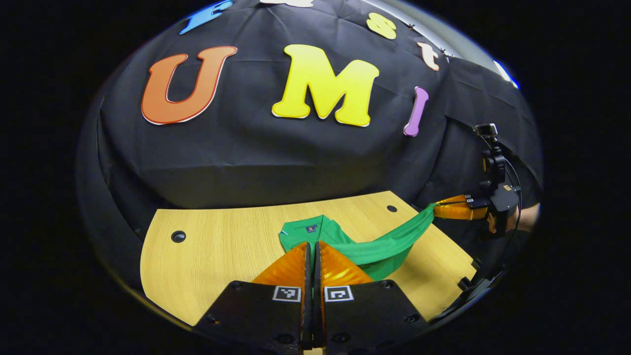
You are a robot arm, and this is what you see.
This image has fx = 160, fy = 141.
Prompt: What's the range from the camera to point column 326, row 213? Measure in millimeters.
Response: 542 mm

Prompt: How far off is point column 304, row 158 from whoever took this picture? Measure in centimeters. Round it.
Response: 49 cm

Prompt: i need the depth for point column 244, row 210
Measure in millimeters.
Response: 486 mm

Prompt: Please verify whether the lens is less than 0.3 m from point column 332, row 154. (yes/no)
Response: No

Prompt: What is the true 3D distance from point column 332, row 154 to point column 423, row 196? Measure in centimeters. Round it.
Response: 81 cm

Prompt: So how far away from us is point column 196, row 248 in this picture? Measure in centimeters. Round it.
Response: 30 cm

